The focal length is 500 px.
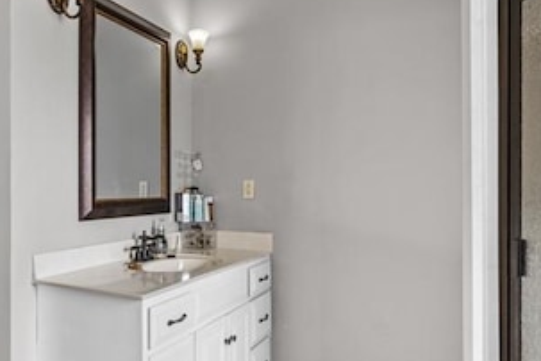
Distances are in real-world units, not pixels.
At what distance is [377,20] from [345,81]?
1.11 feet

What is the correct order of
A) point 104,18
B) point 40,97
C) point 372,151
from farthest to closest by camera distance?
point 372,151
point 104,18
point 40,97

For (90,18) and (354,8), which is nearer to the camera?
(90,18)

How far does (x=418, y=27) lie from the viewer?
2681 mm

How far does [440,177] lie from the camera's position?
104 inches

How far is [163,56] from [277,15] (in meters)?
0.70

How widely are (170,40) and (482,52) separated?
1.74 metres

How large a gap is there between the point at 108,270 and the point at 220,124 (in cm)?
126

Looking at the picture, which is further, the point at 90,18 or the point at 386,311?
the point at 386,311

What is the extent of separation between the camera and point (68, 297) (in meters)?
1.83

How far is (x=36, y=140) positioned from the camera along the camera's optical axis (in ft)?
6.18

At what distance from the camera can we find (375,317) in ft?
9.07

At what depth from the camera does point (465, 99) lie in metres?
1.95

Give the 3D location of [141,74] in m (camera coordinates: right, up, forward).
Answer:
(-0.71, 0.58, 2.64)

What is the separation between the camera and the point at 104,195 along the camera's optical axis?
2316 mm

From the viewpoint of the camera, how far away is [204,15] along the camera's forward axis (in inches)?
124

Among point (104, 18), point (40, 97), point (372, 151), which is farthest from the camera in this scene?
point (372, 151)

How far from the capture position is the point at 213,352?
2.27 metres

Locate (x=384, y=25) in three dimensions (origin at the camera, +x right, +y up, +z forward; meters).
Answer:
(0.55, 0.79, 2.74)

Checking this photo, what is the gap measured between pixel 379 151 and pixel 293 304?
973mm

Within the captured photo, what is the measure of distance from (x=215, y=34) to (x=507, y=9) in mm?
1729

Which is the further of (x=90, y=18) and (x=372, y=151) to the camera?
(x=372, y=151)

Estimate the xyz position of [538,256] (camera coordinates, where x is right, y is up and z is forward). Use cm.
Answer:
(82, -24, 180)
